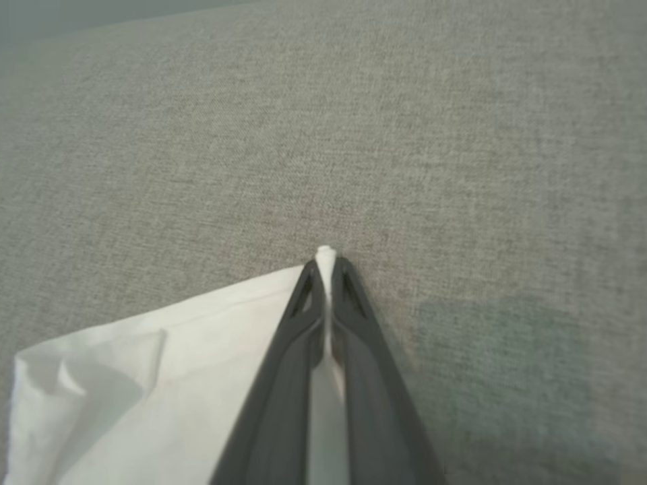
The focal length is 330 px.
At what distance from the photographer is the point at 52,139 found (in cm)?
16.4

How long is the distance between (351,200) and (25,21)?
85.7 cm

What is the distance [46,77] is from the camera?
0.636ft

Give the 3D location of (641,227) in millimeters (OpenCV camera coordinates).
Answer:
(81, -4, 84)

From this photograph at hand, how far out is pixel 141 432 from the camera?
0.307ft

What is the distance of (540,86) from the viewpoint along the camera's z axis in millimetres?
106

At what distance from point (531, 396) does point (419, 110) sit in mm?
90

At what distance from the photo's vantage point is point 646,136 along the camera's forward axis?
9.2cm

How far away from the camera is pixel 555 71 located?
0.349 feet

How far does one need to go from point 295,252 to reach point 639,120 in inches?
4.23

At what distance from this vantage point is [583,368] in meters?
0.077

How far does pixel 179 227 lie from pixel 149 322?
0.035 m

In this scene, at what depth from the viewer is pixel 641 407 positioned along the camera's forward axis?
7.2 centimetres

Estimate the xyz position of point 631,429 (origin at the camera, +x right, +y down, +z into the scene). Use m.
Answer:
(0.068, 0.041, 0.071)

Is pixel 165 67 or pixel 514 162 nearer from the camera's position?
pixel 514 162

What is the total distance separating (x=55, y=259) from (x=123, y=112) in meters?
0.075

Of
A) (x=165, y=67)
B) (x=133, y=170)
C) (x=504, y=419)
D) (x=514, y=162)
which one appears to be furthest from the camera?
(x=165, y=67)

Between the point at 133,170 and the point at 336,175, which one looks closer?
the point at 336,175

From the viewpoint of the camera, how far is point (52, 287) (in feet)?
0.421

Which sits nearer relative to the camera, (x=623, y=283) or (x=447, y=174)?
(x=623, y=283)

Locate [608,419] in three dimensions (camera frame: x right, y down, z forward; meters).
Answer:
(0.064, 0.039, 0.073)

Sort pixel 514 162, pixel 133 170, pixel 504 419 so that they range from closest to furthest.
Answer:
pixel 504 419
pixel 514 162
pixel 133 170

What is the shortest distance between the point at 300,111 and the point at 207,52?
0.072 metres
